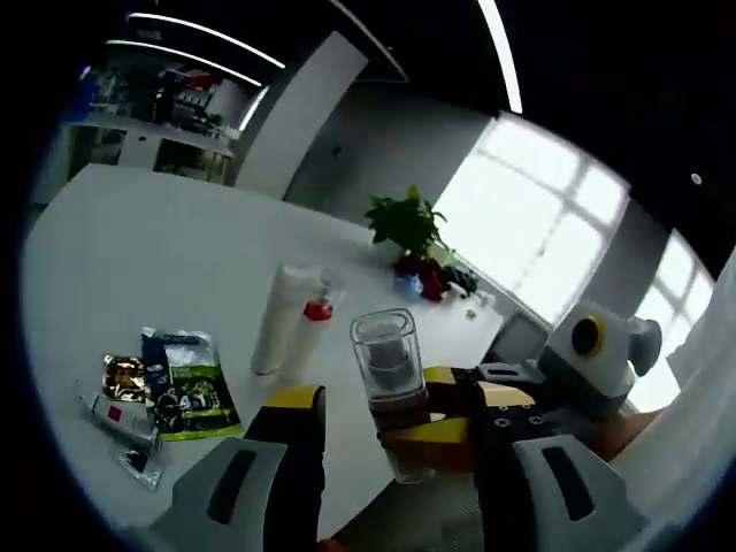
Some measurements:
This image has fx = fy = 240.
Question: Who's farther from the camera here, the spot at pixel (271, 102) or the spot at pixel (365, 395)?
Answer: spot at pixel (271, 102)

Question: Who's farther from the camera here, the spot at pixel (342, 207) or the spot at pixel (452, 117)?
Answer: spot at pixel (342, 207)

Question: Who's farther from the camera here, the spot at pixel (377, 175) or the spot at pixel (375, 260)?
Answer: spot at pixel (377, 175)

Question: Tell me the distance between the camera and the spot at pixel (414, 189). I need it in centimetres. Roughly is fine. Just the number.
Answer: 107

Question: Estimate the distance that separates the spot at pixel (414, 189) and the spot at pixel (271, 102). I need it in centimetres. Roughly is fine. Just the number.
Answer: 219

